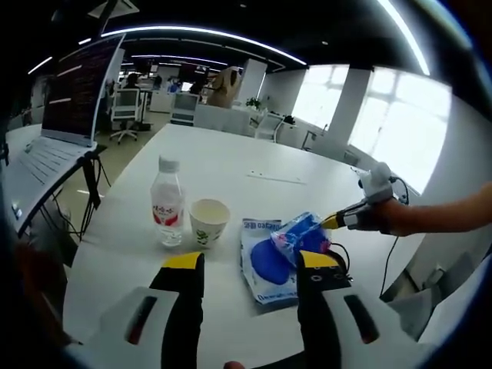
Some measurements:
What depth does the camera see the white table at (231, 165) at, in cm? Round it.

66cm.

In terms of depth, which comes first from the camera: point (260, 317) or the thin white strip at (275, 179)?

Point (260, 317).

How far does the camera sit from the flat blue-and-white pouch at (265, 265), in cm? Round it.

29cm.

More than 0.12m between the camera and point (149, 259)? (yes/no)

Yes.

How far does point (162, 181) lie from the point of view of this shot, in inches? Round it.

8in.

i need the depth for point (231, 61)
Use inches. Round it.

201in.

